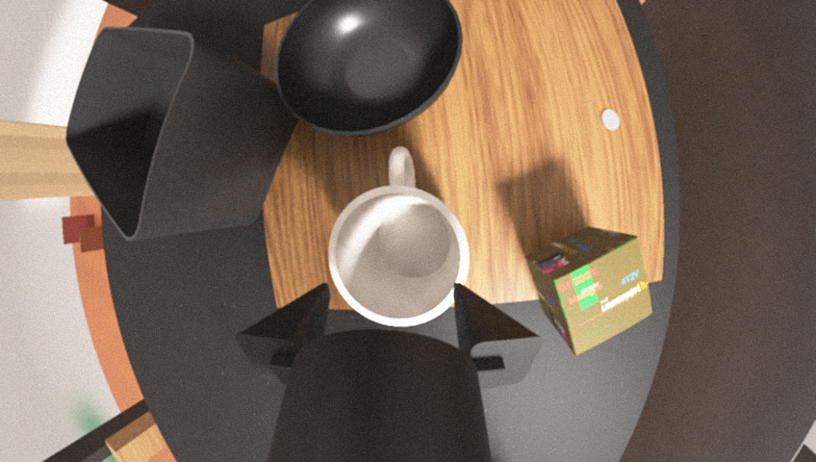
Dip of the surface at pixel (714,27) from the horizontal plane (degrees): 90
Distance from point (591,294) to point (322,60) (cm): 29
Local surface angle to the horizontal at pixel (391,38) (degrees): 7
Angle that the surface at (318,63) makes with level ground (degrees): 44
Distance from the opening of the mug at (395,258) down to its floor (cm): 8
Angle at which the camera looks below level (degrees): 79
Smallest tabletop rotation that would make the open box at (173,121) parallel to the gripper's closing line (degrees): 27
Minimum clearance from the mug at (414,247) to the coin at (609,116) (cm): 17
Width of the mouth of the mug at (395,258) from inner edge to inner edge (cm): 8
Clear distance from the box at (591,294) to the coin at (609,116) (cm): 9
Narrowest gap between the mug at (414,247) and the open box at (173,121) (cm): 11
